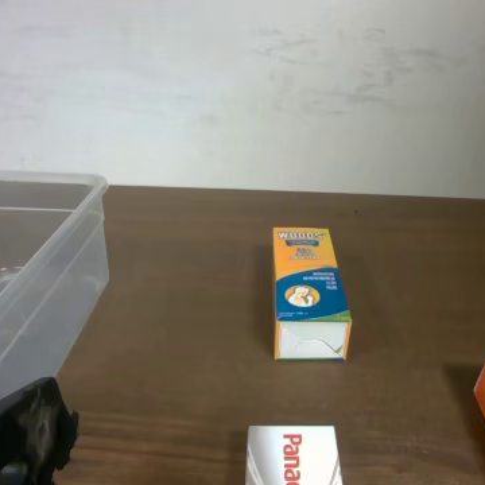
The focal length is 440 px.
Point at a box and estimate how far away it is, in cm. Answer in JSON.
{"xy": [311, 307], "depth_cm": 33.4}
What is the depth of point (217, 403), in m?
0.301
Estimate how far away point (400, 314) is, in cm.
39.2
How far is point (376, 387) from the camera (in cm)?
31.9
